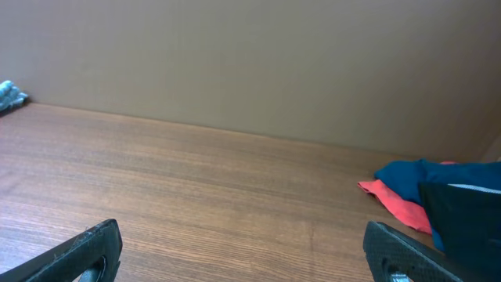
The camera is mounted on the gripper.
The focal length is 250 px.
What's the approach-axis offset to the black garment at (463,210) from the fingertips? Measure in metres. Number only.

0.206

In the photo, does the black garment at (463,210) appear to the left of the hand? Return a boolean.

False

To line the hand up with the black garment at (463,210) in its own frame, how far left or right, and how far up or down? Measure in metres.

right 0.296 / down 0.161

